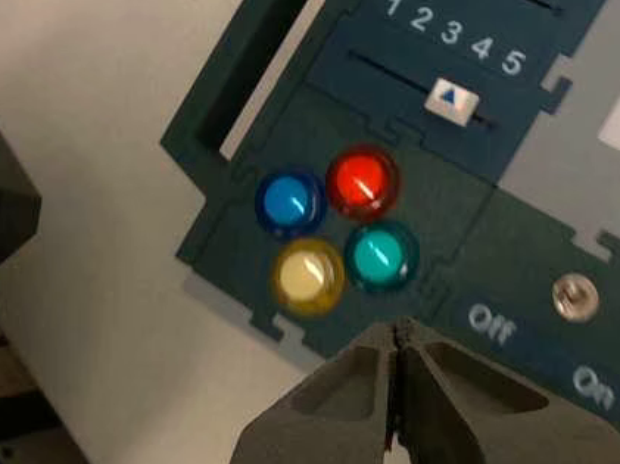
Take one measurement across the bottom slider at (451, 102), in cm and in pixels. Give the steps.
Actual size ~ 2.0 cm
Edges: (430, 91), (473, 113)
Size in the image = sqrt((473 - 430)**2 + (113 - 91)**2) = 48 px
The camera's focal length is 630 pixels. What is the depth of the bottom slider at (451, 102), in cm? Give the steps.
Distance = focal length * actual size / size in the image = 630 * 2.0 / 48 = 26.2 cm
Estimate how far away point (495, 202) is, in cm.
25.9
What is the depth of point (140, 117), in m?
0.399
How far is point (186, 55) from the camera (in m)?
0.396
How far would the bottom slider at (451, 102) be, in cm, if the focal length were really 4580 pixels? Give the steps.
Distance = focal length * actual size / size in the image = 4580 * 2.0 / 48 = 190.8 cm
